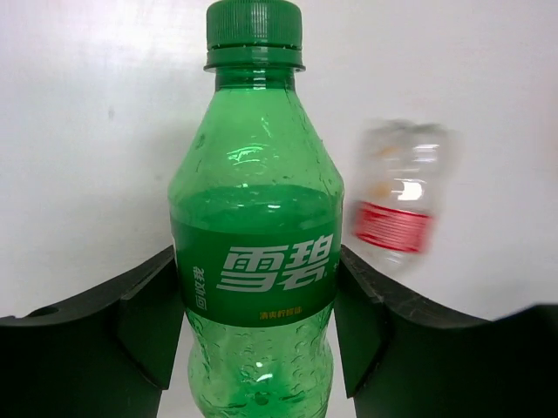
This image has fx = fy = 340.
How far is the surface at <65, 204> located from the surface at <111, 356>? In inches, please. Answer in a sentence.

The surface at <111, 356> lies at a distance from the surface at <65, 204> of about 7.9 inches.

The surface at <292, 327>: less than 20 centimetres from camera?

Yes

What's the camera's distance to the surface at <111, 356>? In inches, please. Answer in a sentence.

Measured from the camera, the surface at <111, 356> is 3.1 inches away.

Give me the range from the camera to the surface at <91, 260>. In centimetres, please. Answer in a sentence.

From where the picture was taken, the surface at <91, 260> is about 25.4 centimetres away.

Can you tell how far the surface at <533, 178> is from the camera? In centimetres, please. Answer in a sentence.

The distance between the lens and the surface at <533, 178> is 35.4 centimetres.

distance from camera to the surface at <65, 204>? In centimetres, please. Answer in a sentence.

Relative to the camera, the surface at <65, 204> sits at a depth of 24.0 centimetres.

